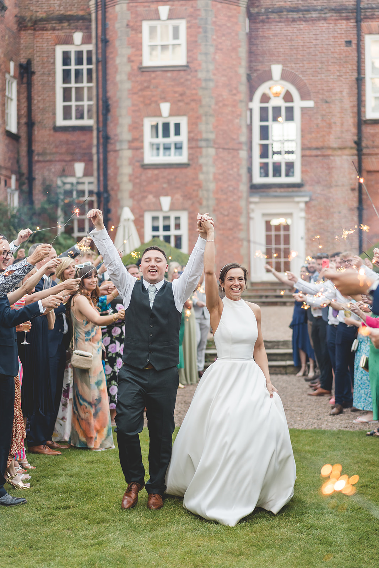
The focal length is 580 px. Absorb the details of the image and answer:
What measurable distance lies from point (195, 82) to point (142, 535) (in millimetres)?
14300

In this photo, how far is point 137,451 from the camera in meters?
4.25

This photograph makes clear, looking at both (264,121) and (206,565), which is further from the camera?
(264,121)

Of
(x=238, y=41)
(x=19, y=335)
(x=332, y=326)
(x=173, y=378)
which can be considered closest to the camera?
(x=173, y=378)

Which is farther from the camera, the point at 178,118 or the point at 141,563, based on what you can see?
the point at 178,118

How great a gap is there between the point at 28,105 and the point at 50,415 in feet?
47.3

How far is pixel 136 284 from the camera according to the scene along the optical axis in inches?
171

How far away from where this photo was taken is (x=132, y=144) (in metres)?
16.3

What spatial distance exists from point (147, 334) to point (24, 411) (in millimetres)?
2188

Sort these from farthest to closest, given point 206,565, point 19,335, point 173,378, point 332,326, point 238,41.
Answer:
point 238,41
point 332,326
point 19,335
point 173,378
point 206,565

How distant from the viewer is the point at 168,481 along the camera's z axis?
4355 mm

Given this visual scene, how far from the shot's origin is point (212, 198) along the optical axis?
1614 centimetres

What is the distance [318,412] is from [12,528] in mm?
4711

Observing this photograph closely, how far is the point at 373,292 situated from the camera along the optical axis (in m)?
3.31

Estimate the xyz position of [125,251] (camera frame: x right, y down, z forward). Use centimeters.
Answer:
(-161, -81, 1456)

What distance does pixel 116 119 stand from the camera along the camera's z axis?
16.4 metres

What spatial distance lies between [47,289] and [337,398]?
15.6 feet

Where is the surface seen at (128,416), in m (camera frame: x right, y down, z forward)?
(-0.44, 0.96, 4.15)

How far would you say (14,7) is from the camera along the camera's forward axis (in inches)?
696

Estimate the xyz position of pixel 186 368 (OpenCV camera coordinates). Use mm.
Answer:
(-54, 1437, 9797)

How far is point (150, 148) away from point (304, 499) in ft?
44.4

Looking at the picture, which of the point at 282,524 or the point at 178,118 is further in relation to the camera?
the point at 178,118

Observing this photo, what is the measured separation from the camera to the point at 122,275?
171 inches
